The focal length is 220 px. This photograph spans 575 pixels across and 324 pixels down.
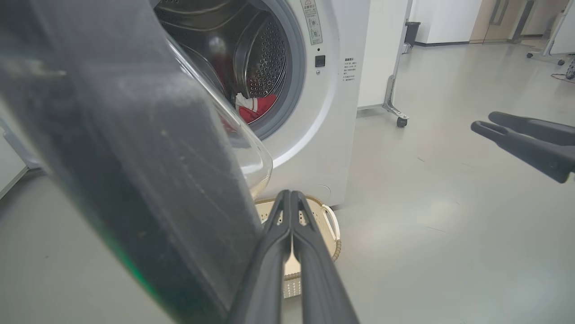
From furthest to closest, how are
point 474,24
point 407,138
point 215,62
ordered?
point 474,24, point 407,138, point 215,62

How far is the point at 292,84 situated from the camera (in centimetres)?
42.6

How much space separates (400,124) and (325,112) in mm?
805

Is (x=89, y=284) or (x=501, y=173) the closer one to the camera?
(x=89, y=284)

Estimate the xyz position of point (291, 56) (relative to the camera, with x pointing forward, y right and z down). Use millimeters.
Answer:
(397, 10, -184)

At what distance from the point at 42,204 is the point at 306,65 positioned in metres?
1.041

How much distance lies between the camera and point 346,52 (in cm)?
40.2

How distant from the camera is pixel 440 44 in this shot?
8.985 feet

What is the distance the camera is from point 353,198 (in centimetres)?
71.2

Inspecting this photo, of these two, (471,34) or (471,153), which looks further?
(471,34)

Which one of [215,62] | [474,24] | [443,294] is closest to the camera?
[443,294]

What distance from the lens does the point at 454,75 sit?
1733 millimetres

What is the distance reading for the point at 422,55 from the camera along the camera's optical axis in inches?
94.88

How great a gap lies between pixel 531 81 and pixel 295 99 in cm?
226.8

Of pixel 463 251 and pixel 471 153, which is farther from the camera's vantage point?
pixel 471 153

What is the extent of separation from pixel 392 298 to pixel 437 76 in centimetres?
185.6

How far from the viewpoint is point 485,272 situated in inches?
19.36

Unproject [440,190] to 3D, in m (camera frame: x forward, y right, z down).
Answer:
(0.726, 0.516, 0.106)

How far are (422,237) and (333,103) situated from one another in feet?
1.437

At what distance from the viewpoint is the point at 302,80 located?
1.395 feet

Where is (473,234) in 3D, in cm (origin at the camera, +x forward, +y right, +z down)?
(58.2, 50.8, 20.5)

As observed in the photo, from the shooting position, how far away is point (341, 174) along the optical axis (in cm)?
58.5

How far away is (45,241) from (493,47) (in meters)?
4.257
